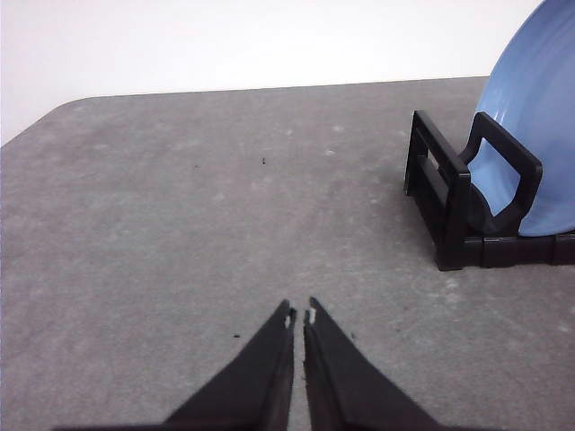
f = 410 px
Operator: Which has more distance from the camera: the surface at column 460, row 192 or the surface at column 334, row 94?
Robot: the surface at column 334, row 94
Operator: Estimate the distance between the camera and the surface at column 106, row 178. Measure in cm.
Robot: 45.0 cm
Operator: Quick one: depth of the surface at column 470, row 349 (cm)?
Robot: 24.2 cm
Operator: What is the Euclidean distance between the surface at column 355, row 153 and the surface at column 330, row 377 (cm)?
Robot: 41.1 cm
